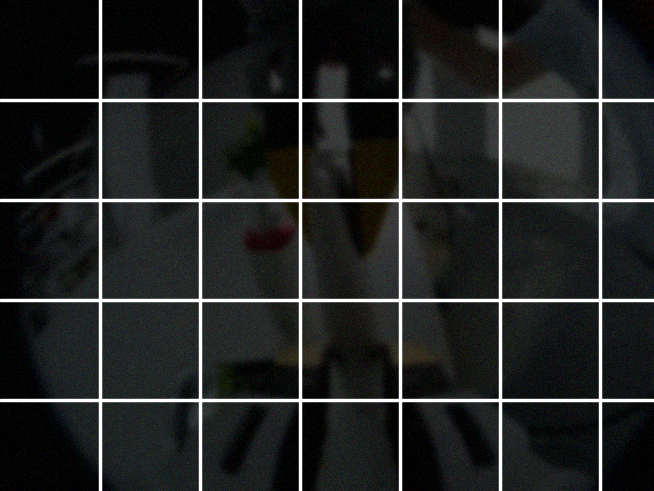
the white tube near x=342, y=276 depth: 9 cm
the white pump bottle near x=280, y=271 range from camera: 16 cm
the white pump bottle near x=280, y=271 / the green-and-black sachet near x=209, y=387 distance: 15 cm
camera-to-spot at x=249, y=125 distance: 81 cm
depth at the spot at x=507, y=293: 19 cm
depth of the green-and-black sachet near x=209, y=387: 15 cm
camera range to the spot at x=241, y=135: 192 cm
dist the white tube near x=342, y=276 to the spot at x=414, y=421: 6 cm
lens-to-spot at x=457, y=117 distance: 167 cm
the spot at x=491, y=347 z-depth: 19 cm
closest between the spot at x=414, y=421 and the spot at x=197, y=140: the spot at x=414, y=421
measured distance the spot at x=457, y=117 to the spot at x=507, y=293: 224 cm
